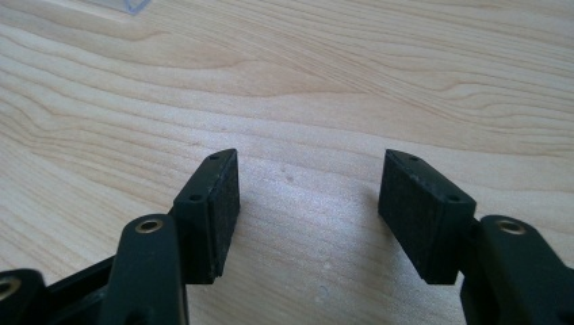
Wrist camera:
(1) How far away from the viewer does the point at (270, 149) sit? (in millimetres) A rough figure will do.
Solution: 126 mm.
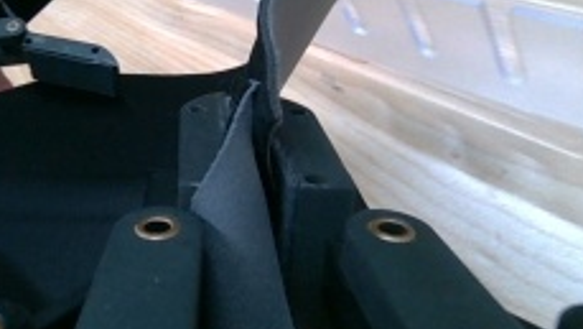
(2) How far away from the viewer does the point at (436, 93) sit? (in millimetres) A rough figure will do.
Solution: 277 mm.
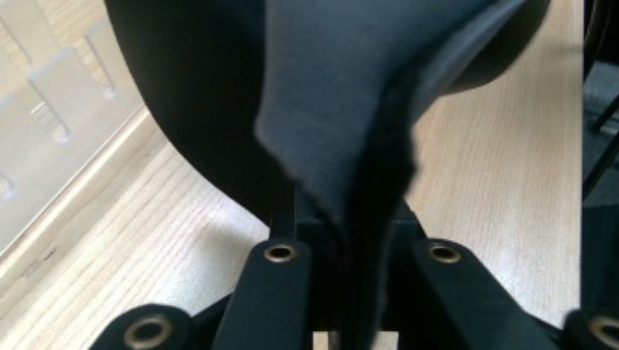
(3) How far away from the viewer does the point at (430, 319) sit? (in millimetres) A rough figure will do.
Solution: 66 mm.
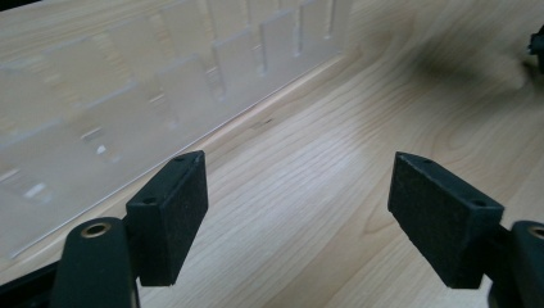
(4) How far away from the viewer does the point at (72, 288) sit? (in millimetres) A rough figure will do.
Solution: 50 mm.
